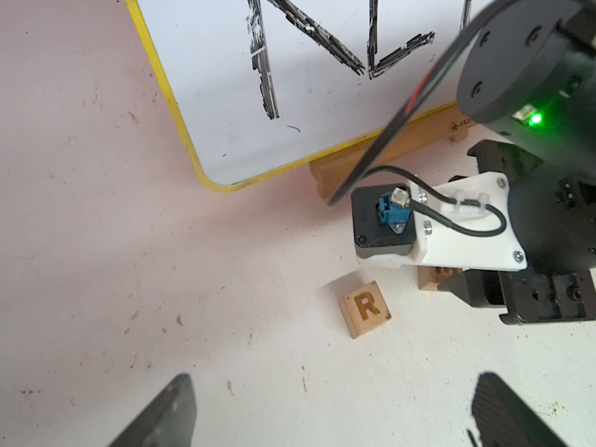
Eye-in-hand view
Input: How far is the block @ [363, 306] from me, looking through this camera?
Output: 29.0 cm.
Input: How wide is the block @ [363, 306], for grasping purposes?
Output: 3.3 cm.
